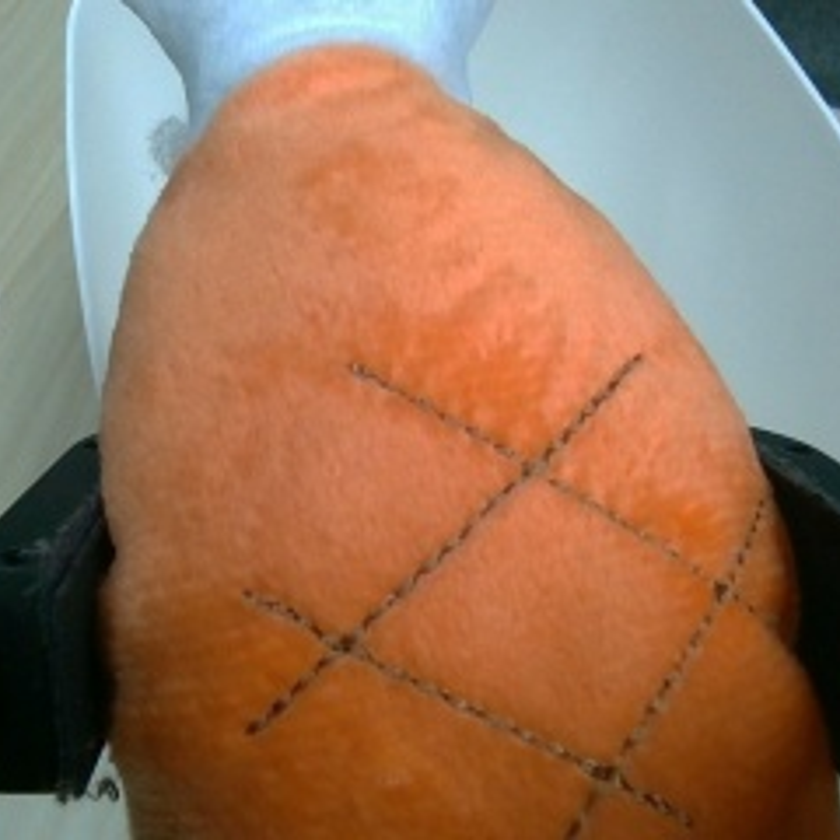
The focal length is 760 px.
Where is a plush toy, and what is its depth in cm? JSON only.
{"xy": [453, 603], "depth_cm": 6.4}
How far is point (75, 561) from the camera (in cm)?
7.0
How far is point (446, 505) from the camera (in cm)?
6.6
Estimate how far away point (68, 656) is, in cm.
6.9
